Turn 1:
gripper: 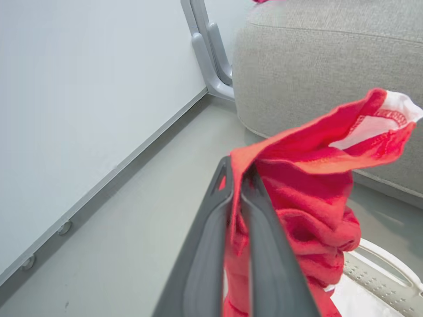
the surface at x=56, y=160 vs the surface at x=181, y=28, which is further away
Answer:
For the surface at x=56, y=160 versus the surface at x=181, y=28, the deeper object is the surface at x=181, y=28.
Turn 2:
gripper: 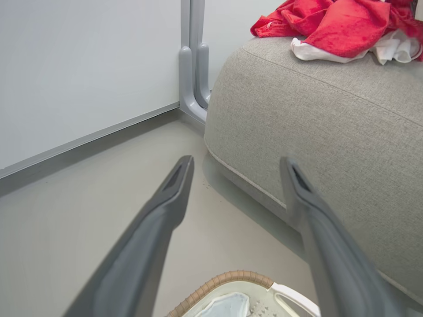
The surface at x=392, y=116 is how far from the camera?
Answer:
Measured from the camera, the surface at x=392, y=116 is 24.3 cm away.
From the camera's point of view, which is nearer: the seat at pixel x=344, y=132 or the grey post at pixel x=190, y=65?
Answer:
Of the two, the seat at pixel x=344, y=132 and the grey post at pixel x=190, y=65, the one nearest the camera is the seat.
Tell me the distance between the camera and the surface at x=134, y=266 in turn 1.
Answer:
The z-distance from the camera to the surface at x=134, y=266 in turn 1 is 48.8 cm.
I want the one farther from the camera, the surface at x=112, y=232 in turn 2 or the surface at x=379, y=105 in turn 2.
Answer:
Between the surface at x=112, y=232 in turn 2 and the surface at x=379, y=105 in turn 2, the more distant from the lens is the surface at x=112, y=232 in turn 2.
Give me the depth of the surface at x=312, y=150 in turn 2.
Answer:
Measured from the camera, the surface at x=312, y=150 in turn 2 is 30.4 cm away.
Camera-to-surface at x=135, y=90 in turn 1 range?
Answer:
The surface at x=135, y=90 in turn 1 has a depth from the camera of 56.1 cm.
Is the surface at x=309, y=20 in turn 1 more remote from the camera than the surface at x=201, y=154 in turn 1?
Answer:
No.
